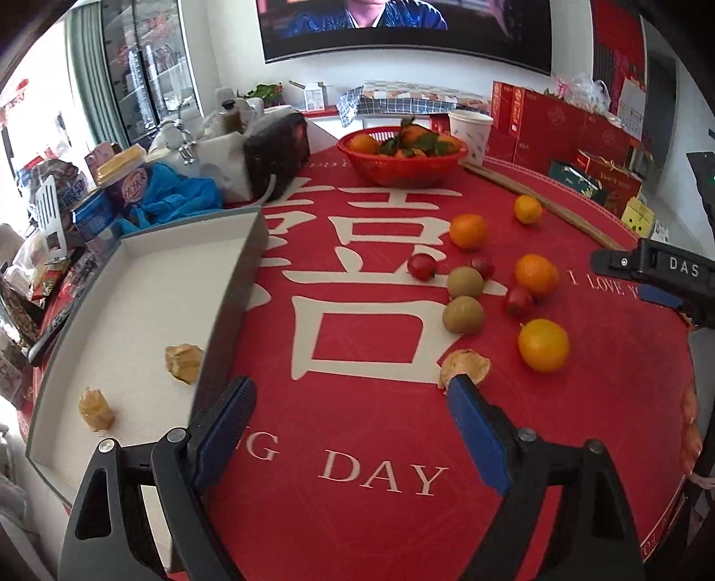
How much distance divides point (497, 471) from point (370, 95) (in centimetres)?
163.0

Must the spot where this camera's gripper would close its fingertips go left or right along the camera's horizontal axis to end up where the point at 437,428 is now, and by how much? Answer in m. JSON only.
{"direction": "right", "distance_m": 0.049}

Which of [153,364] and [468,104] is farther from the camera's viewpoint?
[468,104]

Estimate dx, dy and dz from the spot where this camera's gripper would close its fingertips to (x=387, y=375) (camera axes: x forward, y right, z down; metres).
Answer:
(0.031, 0.022, 0.008)

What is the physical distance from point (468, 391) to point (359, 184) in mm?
303

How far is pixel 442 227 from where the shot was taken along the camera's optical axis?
25.6cm

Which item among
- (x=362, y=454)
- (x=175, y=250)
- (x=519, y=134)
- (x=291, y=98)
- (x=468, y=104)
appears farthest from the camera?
(x=291, y=98)

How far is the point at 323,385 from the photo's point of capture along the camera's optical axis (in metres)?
0.161

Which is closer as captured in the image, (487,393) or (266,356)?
(487,393)

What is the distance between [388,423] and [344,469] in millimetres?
36

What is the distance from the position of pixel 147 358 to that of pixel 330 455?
164 mm

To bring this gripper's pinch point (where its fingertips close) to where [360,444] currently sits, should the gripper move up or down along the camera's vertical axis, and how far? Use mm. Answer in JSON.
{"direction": "down", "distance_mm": 40}

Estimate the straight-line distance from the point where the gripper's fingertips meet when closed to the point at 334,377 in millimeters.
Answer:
36

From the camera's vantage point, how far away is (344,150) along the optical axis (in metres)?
0.291

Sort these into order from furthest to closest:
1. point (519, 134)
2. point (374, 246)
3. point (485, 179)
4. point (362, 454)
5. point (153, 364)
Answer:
point (519, 134), point (485, 179), point (374, 246), point (153, 364), point (362, 454)

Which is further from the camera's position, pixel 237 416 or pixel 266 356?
pixel 266 356

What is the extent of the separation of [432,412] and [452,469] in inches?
1.41

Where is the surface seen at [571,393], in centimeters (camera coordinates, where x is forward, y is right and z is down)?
(13.4, 14.8, 5.9)

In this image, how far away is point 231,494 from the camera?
0.117 metres

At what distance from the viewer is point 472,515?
0.101 m

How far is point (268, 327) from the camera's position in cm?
19.3

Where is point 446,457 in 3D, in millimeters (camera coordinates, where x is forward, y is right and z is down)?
(125, 51, 82)

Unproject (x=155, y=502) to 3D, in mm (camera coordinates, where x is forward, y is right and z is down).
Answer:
(105, -123, 124)

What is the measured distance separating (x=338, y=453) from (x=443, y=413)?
6.3cm

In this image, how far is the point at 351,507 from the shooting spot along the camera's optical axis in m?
0.113

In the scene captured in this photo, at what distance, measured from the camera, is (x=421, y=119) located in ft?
4.066

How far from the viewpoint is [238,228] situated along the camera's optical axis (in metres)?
0.253
